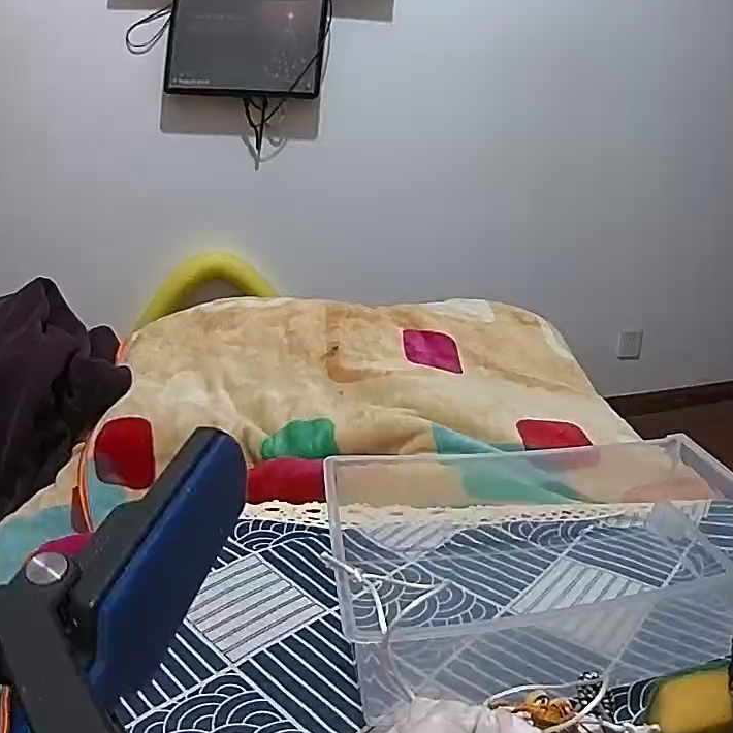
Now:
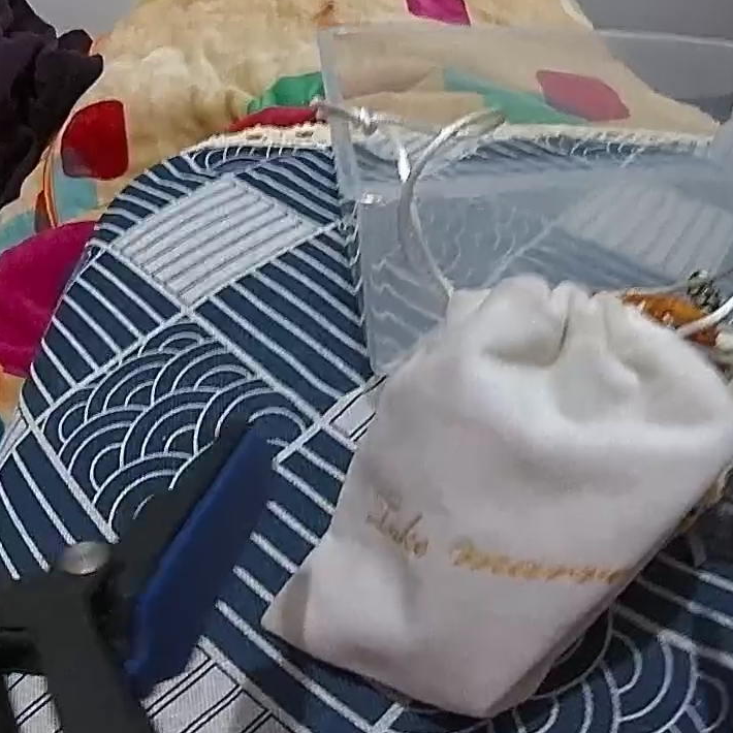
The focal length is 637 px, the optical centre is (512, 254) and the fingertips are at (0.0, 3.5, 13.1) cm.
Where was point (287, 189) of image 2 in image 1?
[300, 569]
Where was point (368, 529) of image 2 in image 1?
out of view
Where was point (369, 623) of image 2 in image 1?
out of view
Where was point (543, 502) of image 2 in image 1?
out of view
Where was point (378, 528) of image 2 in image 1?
out of view
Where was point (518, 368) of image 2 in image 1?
out of view
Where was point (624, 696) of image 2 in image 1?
out of view
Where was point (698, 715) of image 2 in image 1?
out of view
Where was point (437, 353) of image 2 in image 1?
out of view
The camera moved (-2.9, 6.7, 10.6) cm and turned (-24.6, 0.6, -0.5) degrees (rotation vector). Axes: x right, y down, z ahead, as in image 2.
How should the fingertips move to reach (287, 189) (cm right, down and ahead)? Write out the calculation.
Same point in image 1: (300, 569)
Lens distortion: too large to triangulate
Depth by eye ≈ 29.6 cm
Right of the camera ≈ -11.0 cm
Down from the camera ≈ -3.2 cm
From the fingertips = (right, down, depth) - fingertips = (-11.0, -3.2, 29.6) - (0.0, 3.5, 13.1) = (-11.0, -6.7, 16.5) cm
Between the fingers? no
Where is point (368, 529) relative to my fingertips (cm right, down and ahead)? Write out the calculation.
Same point in image 1: out of view, so can't triangulate
Depth by eye ≈ 11.9 cm
Right of the camera ≈ -3.0 cm
Down from the camera ≈ 5.6 cm
From the fingertips = (right, down, depth) - fingertips = (-3.0, 5.6, 11.9) - (0.0, 3.5, 13.1) = (-3.0, 2.1, -1.2) cm
Between the fingers? maybe
